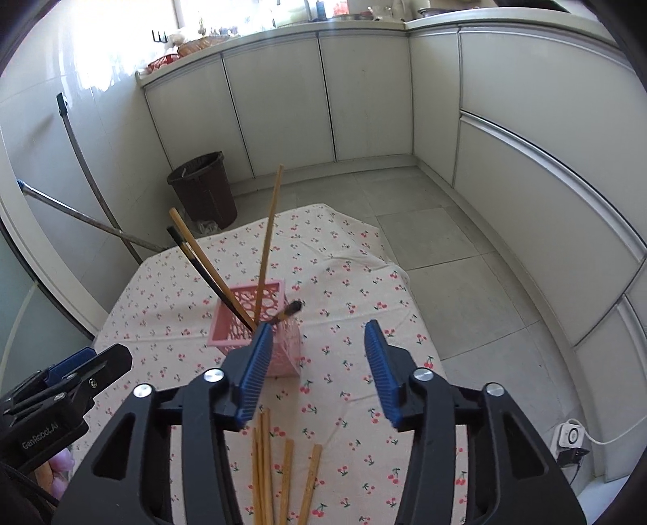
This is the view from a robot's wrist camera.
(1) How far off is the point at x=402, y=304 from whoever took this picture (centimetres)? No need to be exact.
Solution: 33 centimetres
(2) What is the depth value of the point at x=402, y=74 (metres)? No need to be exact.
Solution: 0.82 metres
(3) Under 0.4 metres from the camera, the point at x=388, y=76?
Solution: No
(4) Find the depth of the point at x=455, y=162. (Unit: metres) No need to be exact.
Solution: 0.78 metres
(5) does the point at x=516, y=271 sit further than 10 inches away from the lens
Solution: Yes
